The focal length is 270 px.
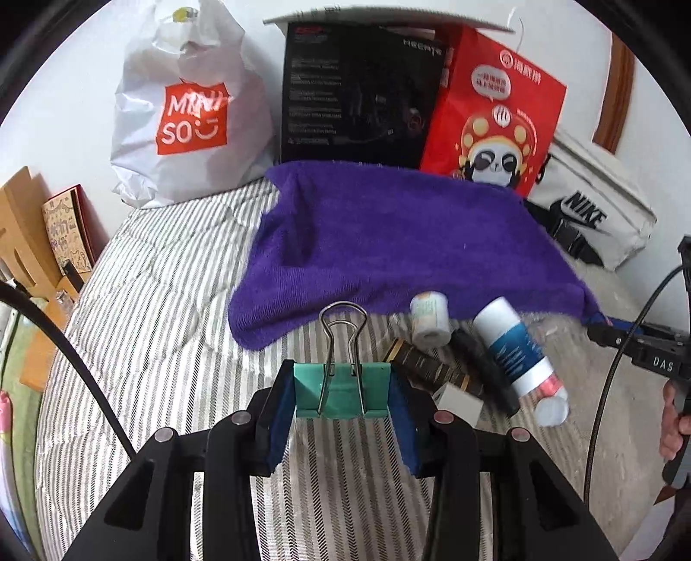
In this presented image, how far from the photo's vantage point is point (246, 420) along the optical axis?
7.4cm

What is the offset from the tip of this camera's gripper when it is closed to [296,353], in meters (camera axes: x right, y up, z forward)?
(-0.031, -0.002, 0.050)

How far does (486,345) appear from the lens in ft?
0.599

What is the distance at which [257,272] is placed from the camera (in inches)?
7.16

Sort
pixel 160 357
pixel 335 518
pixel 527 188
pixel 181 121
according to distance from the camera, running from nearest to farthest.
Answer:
pixel 335 518 → pixel 160 357 → pixel 181 121 → pixel 527 188

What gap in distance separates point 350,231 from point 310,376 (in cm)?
18.9

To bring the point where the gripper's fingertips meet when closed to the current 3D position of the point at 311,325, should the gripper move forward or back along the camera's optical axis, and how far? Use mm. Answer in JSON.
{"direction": "forward", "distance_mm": 66}

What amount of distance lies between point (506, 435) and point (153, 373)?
0.689ft

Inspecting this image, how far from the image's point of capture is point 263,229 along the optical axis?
19.8cm

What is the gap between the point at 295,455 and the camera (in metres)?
0.135

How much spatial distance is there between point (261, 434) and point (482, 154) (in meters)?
0.435

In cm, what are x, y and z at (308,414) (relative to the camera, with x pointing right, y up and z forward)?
(-1.5, -5.2, 11.2)

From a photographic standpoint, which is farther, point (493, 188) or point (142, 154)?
point (493, 188)

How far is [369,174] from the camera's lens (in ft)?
1.028

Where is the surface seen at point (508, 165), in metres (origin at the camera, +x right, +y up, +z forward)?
(0.277, 0.223, 0.332)

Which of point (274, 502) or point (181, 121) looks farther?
point (181, 121)

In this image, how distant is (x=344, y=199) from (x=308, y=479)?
0.947 ft

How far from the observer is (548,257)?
0.863ft

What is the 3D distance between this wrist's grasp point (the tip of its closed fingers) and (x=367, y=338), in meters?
0.067

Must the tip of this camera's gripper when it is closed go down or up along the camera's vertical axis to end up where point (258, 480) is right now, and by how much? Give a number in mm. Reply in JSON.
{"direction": "down", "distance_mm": 70}

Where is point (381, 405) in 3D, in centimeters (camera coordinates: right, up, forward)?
(1.8, -4.7, 11.1)

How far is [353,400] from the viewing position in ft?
0.364

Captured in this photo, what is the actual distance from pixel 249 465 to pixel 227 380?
0.362 ft

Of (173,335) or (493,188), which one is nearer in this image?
(173,335)

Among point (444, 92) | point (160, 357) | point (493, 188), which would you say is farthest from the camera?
point (493, 188)

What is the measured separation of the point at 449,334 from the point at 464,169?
0.984 feet

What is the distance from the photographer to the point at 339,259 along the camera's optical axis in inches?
9.32
